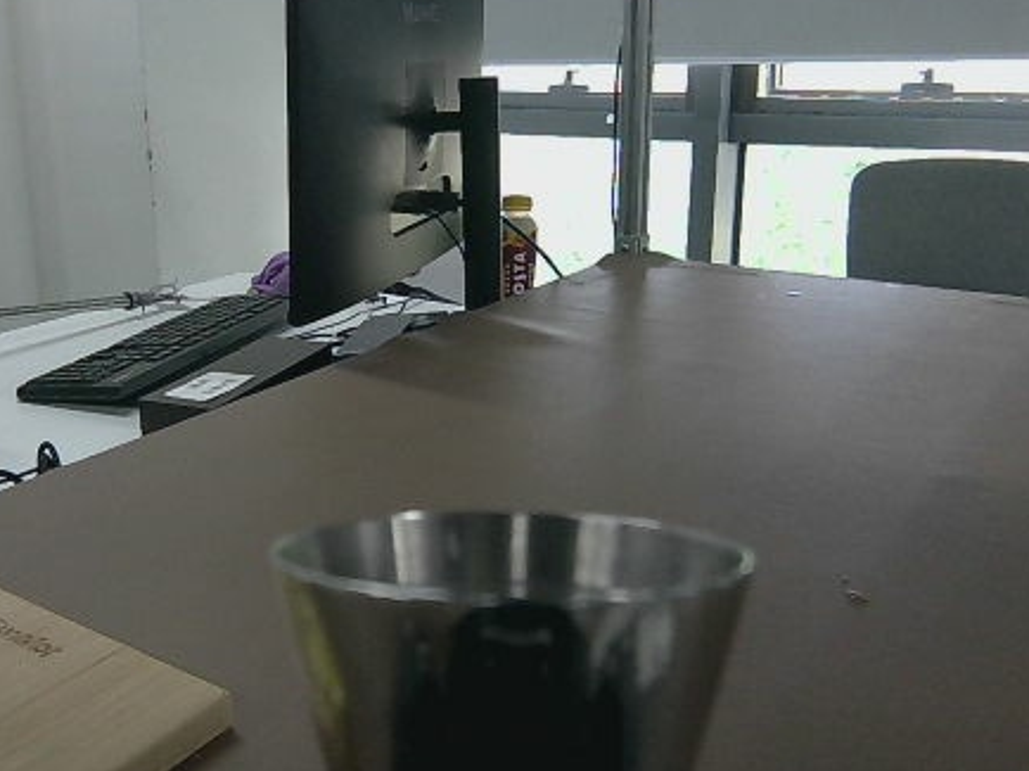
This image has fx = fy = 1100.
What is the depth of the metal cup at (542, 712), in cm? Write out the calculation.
Actual span ≈ 3.6 cm
Opposite edges: (314, 712), (707, 712)
Apparent span = 707 − 314 = 393 px
Distance = focal length × actual span / apparent span = 1100 × 3.6 / 393 = 10.1 cm
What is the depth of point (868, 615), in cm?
53.9
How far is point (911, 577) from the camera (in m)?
0.575
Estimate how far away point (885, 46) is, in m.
2.201
